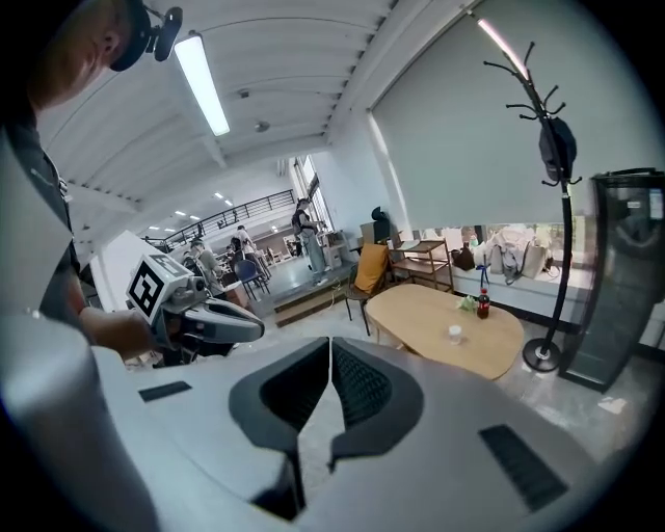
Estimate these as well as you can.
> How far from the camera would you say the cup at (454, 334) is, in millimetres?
Its depth is about 547 mm.
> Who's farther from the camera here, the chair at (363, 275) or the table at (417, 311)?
The chair is farther.
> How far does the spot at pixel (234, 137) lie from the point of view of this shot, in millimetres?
Depth: 1731 mm.
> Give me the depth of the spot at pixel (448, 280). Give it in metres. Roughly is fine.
1.48 m from the camera.
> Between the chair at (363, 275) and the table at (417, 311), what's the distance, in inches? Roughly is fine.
It's about 32 in.
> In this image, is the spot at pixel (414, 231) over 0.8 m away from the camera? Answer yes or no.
Yes.
